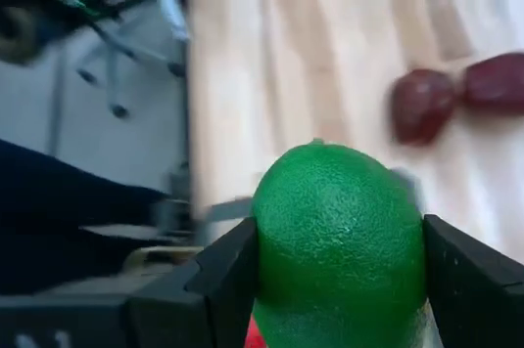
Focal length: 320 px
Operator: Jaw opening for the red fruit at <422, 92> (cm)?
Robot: 6.5 cm
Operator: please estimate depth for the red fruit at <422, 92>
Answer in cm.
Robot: 32.7 cm
